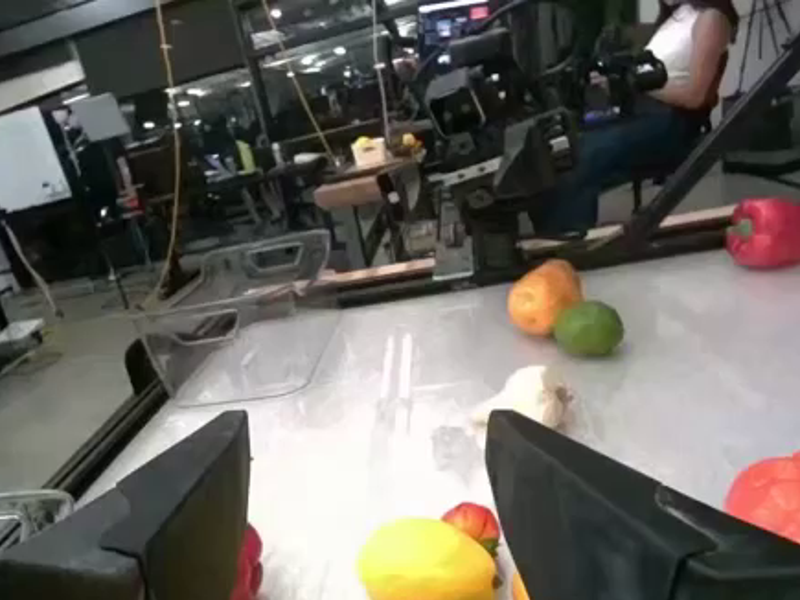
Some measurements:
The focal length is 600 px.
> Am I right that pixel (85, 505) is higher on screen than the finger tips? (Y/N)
N.
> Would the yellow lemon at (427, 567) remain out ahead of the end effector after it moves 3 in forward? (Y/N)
Y
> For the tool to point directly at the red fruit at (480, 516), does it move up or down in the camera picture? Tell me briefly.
Needs to go down.
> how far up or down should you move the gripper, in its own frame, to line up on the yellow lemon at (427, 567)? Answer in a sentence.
Move 5.4 in down.
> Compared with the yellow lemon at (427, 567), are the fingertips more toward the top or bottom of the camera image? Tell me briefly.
The fingertips are closer to the top edge than the yellow lemon at (427, 567).
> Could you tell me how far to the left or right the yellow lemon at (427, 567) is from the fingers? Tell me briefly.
Just about 1.6 in to the right.
